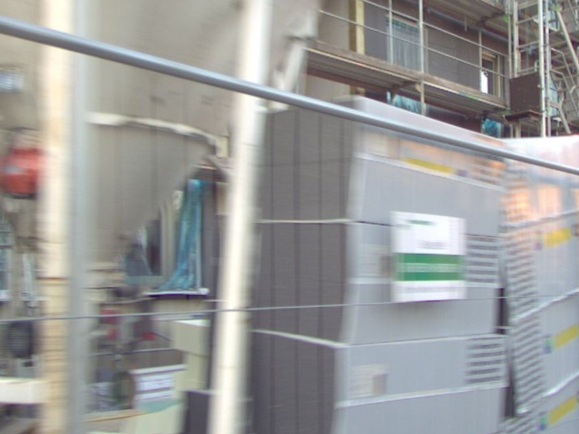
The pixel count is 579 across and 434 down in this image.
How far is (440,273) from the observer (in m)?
2.56

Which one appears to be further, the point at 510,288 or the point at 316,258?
the point at 510,288

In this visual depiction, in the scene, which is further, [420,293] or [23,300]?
[23,300]

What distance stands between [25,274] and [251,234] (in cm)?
682

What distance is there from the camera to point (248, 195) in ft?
9.04

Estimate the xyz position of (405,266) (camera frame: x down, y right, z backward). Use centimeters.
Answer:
(17, 41, -243)

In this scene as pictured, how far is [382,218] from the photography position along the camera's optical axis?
7.90ft

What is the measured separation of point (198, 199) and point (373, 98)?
979mm

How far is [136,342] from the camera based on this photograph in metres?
3.64

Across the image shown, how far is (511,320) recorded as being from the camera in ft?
10.1

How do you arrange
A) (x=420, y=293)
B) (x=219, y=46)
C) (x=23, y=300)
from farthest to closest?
1. (x=23, y=300)
2. (x=420, y=293)
3. (x=219, y=46)

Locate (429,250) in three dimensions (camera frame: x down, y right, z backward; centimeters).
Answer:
(12, 52, -254)

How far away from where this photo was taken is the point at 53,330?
9.77 feet

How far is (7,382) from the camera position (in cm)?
756

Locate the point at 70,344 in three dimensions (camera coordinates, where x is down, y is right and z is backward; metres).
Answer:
(0.61, -1.09, -3.37)

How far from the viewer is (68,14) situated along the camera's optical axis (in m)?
1.33

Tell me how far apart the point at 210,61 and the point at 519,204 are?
2.00 m

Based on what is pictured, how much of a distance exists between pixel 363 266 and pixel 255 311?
52 cm

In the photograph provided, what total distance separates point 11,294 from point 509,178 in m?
7.11

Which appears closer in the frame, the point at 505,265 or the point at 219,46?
the point at 219,46

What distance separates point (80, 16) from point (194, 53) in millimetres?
350

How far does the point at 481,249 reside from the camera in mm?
2858

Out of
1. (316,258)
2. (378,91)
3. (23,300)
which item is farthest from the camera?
(23,300)
